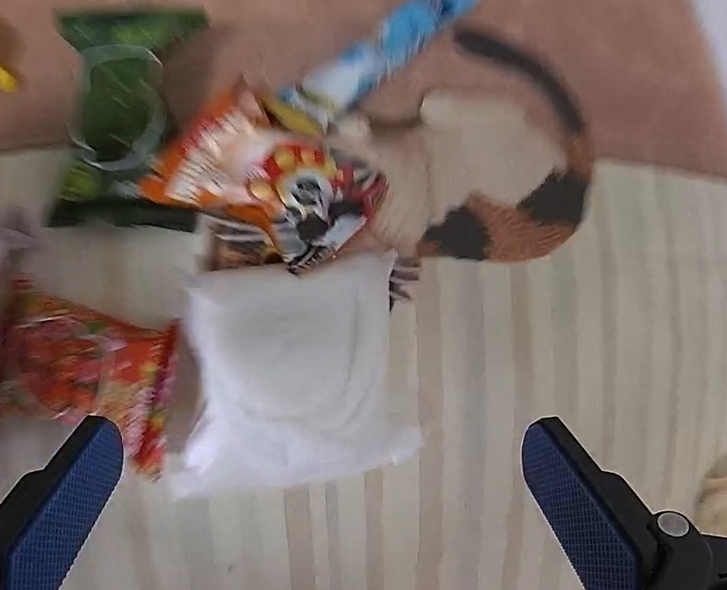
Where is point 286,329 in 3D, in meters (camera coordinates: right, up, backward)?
(-0.038, -0.018, -0.237)

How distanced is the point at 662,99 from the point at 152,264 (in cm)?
44.8

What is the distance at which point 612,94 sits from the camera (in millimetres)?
341

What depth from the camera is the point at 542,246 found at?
1.039 feet

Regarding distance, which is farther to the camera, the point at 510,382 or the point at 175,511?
the point at 510,382

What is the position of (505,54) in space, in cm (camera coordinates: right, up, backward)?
(11.1, 17.9, -31.7)

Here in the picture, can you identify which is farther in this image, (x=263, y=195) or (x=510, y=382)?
(x=510, y=382)

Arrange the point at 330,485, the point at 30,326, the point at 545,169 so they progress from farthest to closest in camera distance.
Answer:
the point at 545,169 → the point at 330,485 → the point at 30,326

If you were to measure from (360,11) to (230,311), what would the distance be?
22.3cm

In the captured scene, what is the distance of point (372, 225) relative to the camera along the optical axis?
0.945ft

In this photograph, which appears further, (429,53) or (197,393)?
(429,53)

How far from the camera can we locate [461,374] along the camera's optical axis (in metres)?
0.300

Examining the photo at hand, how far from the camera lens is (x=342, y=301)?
0.837ft

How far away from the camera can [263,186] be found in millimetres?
255

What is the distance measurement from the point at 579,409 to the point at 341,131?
255mm

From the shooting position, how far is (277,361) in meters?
0.234

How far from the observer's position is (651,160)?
34.7 centimetres

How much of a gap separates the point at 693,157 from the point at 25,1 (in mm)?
578

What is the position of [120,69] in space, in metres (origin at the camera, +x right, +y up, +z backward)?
(-0.134, 0.127, -0.222)

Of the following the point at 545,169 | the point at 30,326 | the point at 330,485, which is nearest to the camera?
the point at 30,326

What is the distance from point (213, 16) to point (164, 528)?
1.099 feet

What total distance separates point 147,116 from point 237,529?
25.4 centimetres

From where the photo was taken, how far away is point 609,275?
33.0cm
